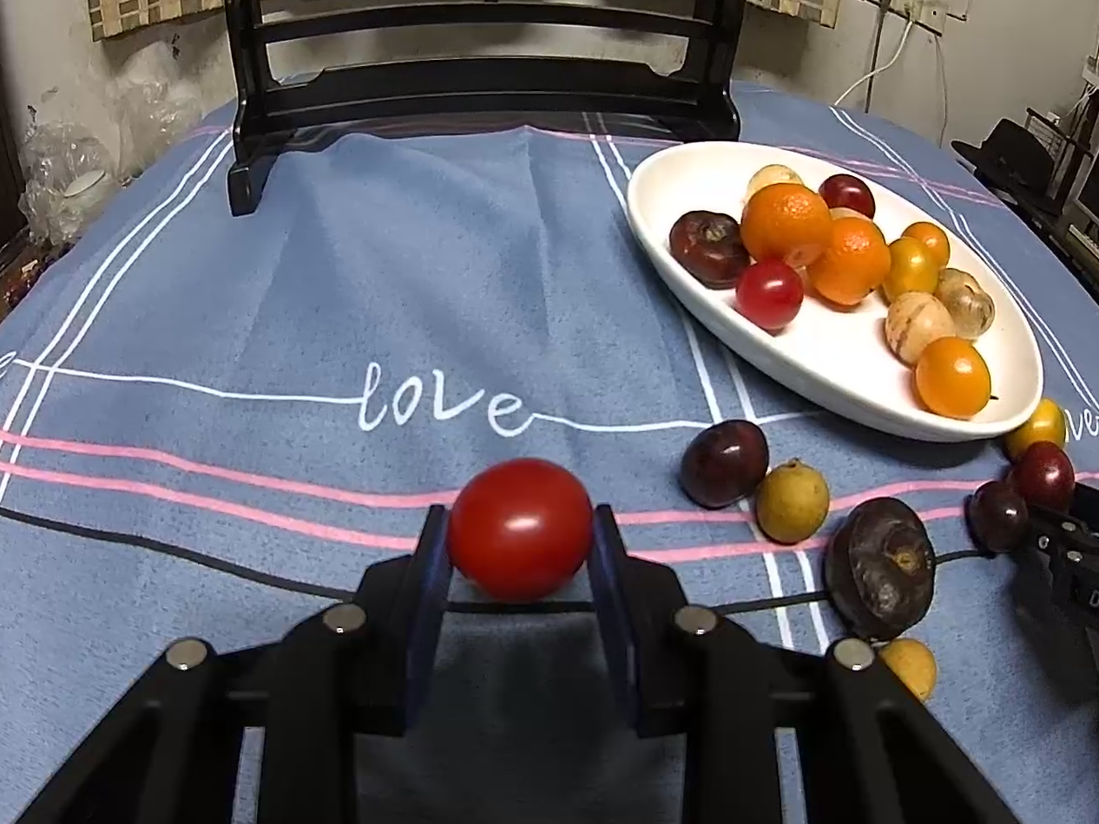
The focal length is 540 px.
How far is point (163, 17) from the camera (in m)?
0.632
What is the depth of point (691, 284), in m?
0.193
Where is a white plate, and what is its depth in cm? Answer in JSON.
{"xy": [664, 186], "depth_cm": 27.9}
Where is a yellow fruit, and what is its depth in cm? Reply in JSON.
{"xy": [910, 659], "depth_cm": 10.5}
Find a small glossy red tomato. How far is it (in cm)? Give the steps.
Position in the image: (519, 522)
Opposite edges: (474, 582), (568, 472)
Size in the image = √((568 - 474)² + (582 - 472)²) = 145 px
Actual size ≈ 3.0 cm
Distance = focal length · actual size / size in the image = 540 · 3.0 / 145 = 11.2 cm
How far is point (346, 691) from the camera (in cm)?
6.3
